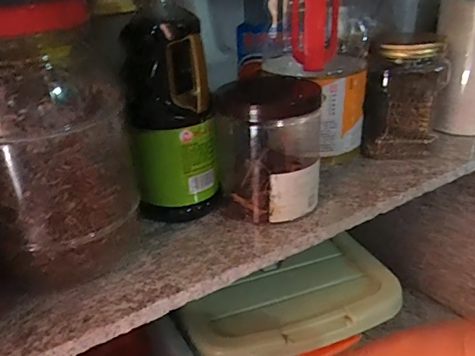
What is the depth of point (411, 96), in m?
0.484
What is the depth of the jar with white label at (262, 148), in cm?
43.4
